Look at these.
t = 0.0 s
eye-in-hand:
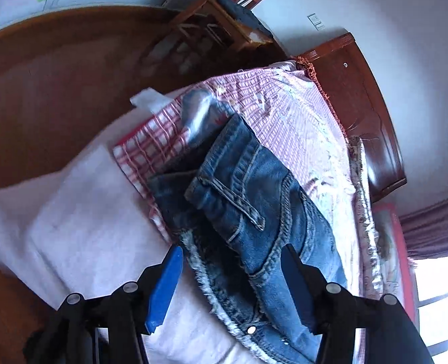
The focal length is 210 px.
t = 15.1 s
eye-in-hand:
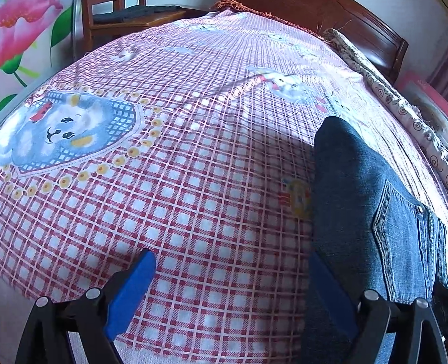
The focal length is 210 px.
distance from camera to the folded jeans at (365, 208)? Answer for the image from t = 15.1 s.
0.101 meters
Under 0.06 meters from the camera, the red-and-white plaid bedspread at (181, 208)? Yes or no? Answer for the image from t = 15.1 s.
No
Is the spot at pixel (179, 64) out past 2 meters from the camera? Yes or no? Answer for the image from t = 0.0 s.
No
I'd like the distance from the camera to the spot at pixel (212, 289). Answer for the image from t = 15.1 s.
0.101 meters
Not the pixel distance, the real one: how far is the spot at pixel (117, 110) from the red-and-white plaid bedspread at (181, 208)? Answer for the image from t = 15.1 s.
0.114 meters
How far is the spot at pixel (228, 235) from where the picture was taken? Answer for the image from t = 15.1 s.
0.123 meters
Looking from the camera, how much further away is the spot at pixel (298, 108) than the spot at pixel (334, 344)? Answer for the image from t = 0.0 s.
0.574 meters
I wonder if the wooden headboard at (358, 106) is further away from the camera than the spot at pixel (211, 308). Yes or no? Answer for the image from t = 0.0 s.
Yes
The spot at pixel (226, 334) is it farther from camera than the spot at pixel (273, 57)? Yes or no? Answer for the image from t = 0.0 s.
No
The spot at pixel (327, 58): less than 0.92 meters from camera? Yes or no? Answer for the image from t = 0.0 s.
No
